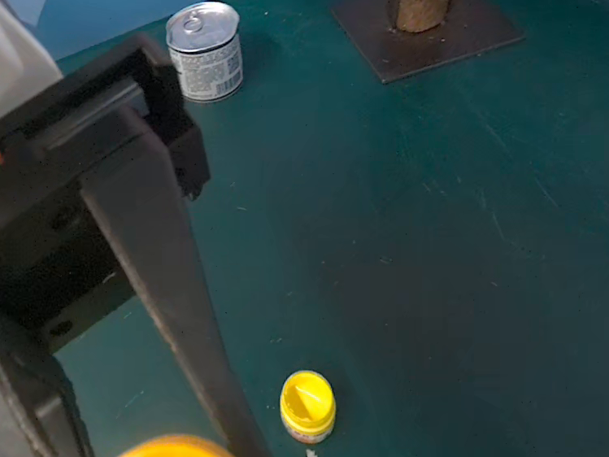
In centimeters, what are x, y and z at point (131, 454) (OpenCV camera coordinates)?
(-2.8, 3.3, 8.4)

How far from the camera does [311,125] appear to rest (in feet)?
1.769

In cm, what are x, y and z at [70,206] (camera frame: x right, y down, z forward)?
(-5.8, -0.5, 12.5)

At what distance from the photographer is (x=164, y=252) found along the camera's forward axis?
122 mm

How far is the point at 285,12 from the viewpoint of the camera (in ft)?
2.127

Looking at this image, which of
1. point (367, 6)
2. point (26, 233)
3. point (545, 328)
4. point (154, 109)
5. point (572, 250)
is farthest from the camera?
point (367, 6)

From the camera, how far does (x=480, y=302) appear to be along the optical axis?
432 mm

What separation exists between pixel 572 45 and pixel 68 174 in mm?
576

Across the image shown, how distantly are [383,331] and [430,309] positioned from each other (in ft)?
0.121

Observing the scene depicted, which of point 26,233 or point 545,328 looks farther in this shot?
point 545,328

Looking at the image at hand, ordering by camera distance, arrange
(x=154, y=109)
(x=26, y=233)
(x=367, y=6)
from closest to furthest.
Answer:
(x=26, y=233)
(x=154, y=109)
(x=367, y=6)

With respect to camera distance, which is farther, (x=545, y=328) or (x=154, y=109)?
(x=545, y=328)

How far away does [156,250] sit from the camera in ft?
0.399

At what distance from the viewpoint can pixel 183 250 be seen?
123mm

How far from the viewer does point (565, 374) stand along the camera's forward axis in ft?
1.324

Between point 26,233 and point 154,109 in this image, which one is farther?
point 154,109

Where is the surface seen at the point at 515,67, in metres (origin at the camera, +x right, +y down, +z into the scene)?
(0.187, -0.142, 0.578)

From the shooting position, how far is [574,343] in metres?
0.415

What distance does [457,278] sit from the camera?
1.455 feet

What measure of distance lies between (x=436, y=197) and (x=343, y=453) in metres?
0.211

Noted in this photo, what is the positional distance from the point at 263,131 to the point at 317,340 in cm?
21.1

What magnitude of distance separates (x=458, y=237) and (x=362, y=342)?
0.374ft

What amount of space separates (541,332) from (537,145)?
0.545 feet
